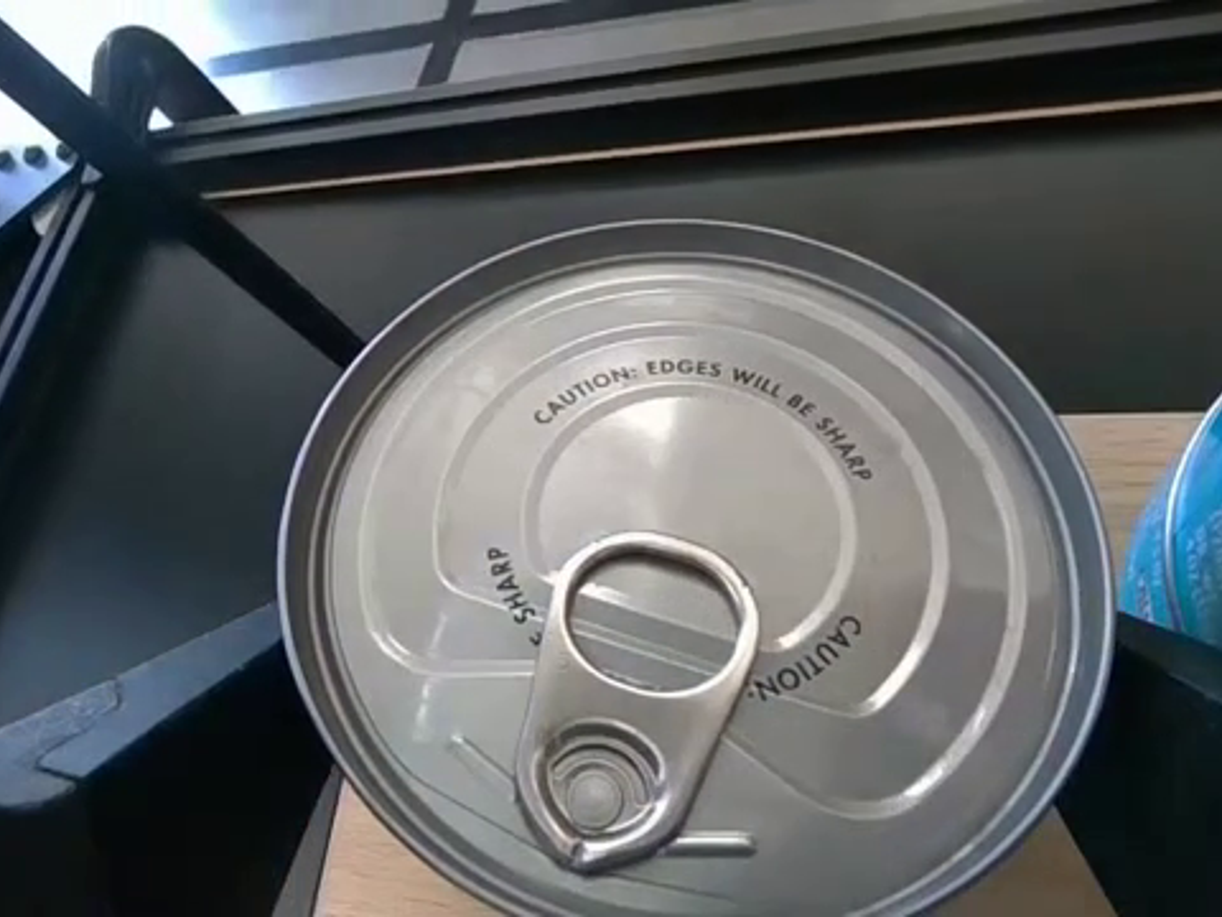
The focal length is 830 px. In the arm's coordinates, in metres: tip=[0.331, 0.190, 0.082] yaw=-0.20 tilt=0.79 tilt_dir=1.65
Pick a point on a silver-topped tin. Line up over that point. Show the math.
Silver-topped tin: at (701, 533)
Going straight down, the gripper lands at: (679, 609)
Gap right in the picture ≈ 0.008 m
Gap up in the picture ≈ 0.003 m
Picture right, in the arm's axes = (cos(yaw), sin(yaw)) = (cos(-0.20), sin(-0.20)) = (0.980, -0.199)
Picture up, in the arm's axes = (-sin(yaw), cos(yaw)) = (0.199, 0.980)
Move = gap right × picture right + gap up × picture up = 0.008 × (0.980, -0.199) + 0.003 × (0.199, 0.980) = (0.008, 0.001) m
New position = tip + move = (0.331, 0.190) + (0.008, 0.001) = (0.339, 0.191) m
Length of the move = √(0.008² + 0.001²) = 0.008 m
Lined up to begin with (within 0.02 m)? 0.008 < 0.02, so yes
